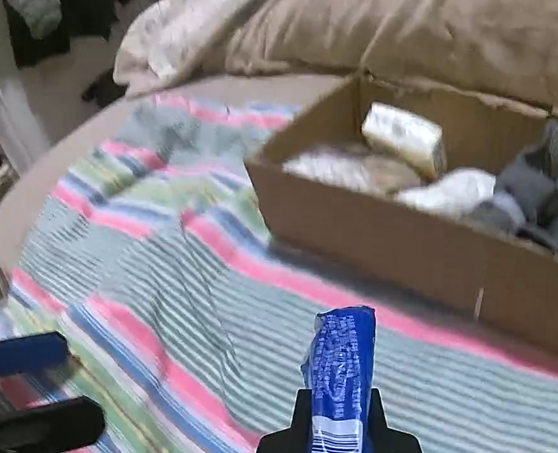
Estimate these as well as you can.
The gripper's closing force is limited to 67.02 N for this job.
> please estimate depth for pixel 125,369
(in inches)
7.7
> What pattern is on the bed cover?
It has multicoloured stripes, including pink, blue, green and white.
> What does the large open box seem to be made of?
It seems to be made of brown cardboard.
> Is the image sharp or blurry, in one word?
Blurry
> So how far away from us is the blue packet at pixel 343,441 in this picture? (in inches)
3.2
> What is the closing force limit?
The closing force limit is 67.02 N.
